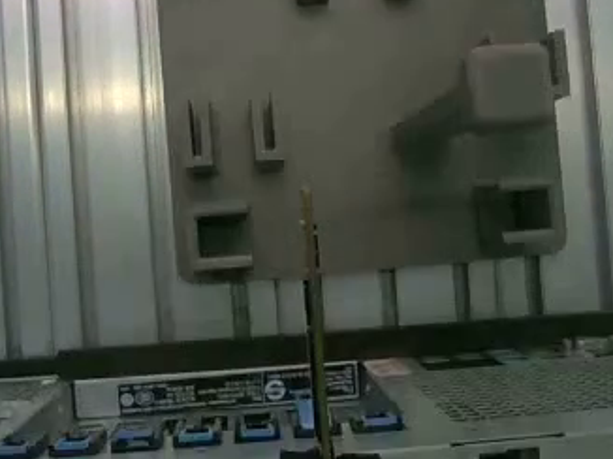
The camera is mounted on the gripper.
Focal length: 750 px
[request] What's the z-distance of the spot at 546,217 from the camera?
Options: 4 inches | 15 inches | 2 inches | 8 inches
[reply] 15 inches
[request] Estimate how far from the lens the tray at 343,59 is.
Options: 25 inches | 15 inches
[reply] 15 inches
[request] Checking: how far is the spot at 143,213 from the tray at 343,59?
Options: 3 inches | 5 inches
[reply] 5 inches
[request] The spot at 591,170 — depth?
Options: 4 inches | 16 inches | 10 inches | 7 inches
[reply] 16 inches
